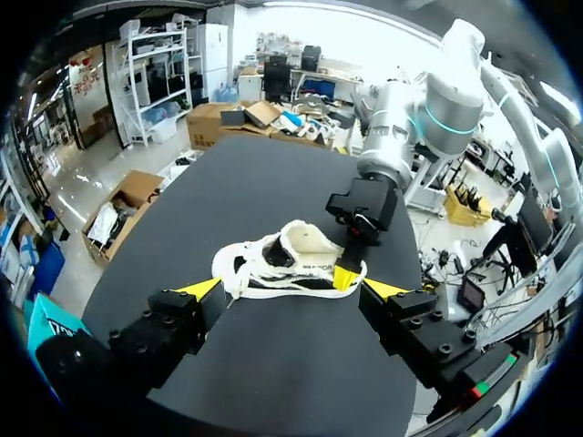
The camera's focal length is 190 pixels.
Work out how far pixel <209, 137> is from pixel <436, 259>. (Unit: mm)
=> approximately 2289 millimetres
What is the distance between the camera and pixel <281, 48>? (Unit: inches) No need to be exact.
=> approximately 130 inches
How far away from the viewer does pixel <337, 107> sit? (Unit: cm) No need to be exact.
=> approximately 145 centimetres
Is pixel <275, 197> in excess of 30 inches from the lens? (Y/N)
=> N
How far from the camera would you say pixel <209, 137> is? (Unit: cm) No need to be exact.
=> approximately 153 centimetres
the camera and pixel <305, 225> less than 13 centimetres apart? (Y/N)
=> N
